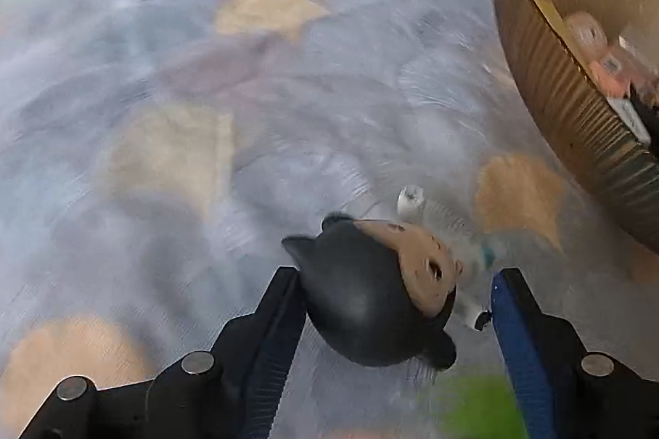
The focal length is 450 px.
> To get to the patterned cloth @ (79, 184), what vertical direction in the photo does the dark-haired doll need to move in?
Up.
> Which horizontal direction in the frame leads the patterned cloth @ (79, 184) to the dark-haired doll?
Right.
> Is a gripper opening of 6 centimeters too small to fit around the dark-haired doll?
No.
